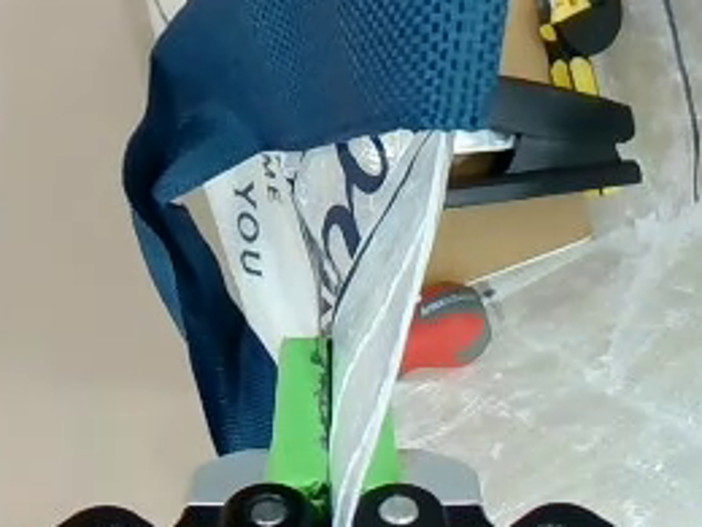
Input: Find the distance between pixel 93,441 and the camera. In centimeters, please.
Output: approx. 37.9 centimeters
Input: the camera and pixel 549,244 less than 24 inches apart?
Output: yes
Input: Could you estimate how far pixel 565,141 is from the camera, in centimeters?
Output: approx. 37.4 centimeters
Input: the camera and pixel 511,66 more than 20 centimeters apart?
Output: yes
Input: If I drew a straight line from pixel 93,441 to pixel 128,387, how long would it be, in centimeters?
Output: approx. 2.7 centimeters
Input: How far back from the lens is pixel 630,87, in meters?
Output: approx. 0.401 meters
